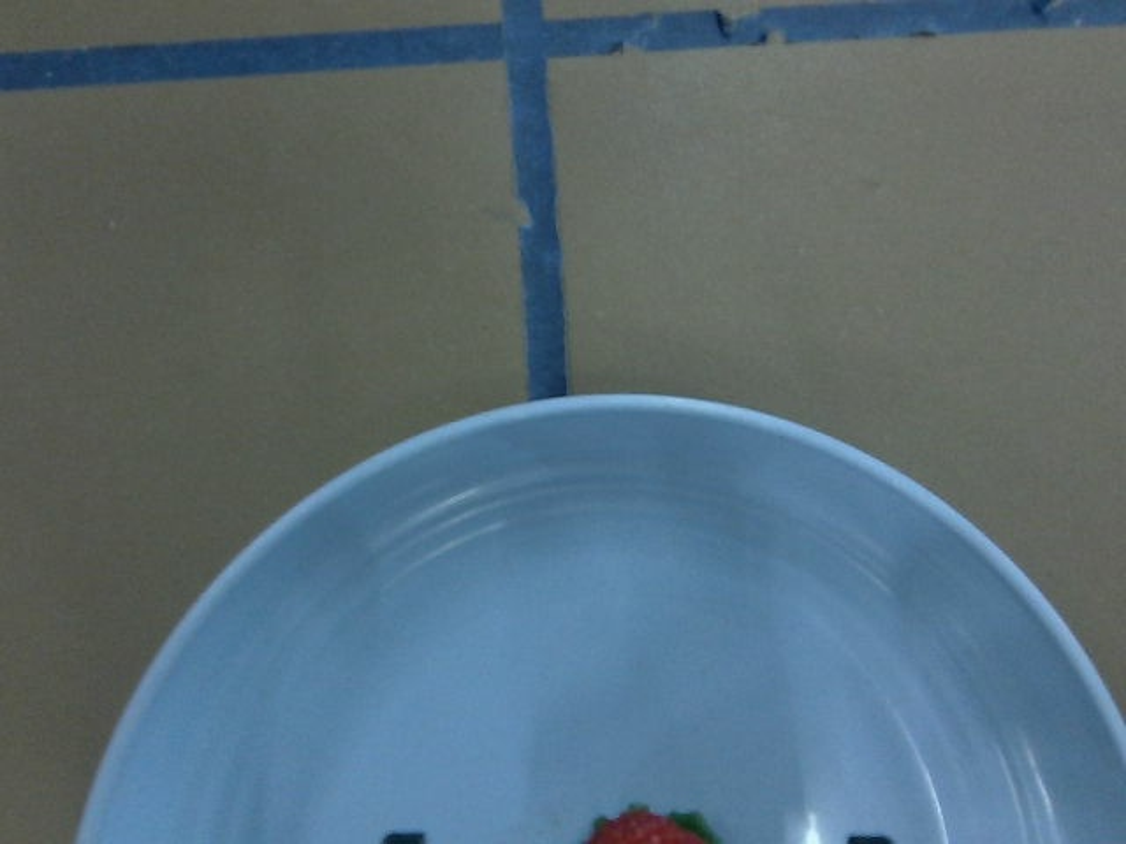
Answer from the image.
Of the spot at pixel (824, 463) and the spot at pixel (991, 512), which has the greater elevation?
The spot at pixel (824, 463).
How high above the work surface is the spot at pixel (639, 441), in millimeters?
19 millimeters.
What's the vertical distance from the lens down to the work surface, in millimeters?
182 millimeters.
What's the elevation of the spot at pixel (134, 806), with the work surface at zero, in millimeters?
24 millimeters.
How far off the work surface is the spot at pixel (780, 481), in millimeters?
16 millimeters.
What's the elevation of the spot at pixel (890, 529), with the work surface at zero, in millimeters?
18 millimeters.
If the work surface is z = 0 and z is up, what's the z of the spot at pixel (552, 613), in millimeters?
0 millimeters.
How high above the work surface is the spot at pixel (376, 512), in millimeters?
17 millimeters.
